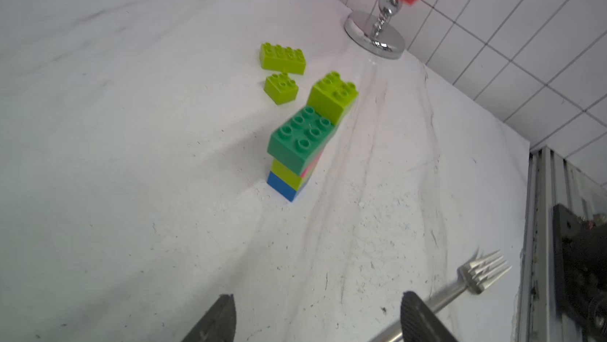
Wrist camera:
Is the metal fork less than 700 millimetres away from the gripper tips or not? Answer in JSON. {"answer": true}
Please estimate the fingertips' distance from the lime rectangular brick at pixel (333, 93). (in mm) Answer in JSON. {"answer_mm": 147}
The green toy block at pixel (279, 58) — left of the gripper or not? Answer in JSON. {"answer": true}
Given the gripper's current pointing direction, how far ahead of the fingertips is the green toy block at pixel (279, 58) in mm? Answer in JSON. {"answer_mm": 312}
